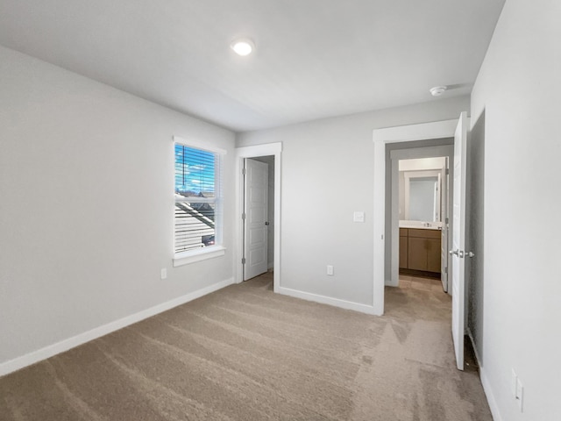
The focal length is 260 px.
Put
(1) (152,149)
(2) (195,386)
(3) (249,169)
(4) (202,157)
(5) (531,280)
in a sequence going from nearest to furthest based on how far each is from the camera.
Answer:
(5) (531,280)
(2) (195,386)
(1) (152,149)
(4) (202,157)
(3) (249,169)

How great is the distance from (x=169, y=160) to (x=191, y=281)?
1.62 m

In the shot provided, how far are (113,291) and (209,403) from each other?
5.32 feet

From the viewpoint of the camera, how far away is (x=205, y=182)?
383cm

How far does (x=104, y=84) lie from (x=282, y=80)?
1722 millimetres

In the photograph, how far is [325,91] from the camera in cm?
266

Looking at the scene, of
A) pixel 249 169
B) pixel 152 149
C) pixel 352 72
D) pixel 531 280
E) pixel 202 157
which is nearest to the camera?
pixel 531 280

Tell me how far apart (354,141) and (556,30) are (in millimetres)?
2391

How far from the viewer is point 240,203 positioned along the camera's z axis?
14.1ft

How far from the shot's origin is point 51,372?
201 cm

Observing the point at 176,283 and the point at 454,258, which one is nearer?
the point at 454,258

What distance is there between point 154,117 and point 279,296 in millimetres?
2795

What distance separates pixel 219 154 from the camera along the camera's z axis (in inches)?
158

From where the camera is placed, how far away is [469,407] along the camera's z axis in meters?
1.69

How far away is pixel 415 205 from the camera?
5426 mm

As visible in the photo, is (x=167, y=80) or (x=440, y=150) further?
(x=440, y=150)

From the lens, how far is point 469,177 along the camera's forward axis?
2662mm

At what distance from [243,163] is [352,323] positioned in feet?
9.32

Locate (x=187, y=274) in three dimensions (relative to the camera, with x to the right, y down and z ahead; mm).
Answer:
(-1245, 859, 3492)

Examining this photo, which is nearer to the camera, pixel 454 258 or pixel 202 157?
pixel 454 258

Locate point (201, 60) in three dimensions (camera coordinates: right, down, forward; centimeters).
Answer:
(-63, -119, 209)

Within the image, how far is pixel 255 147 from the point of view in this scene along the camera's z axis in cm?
405

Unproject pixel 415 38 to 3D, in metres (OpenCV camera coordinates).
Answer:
(0.92, -1.18, 1.80)
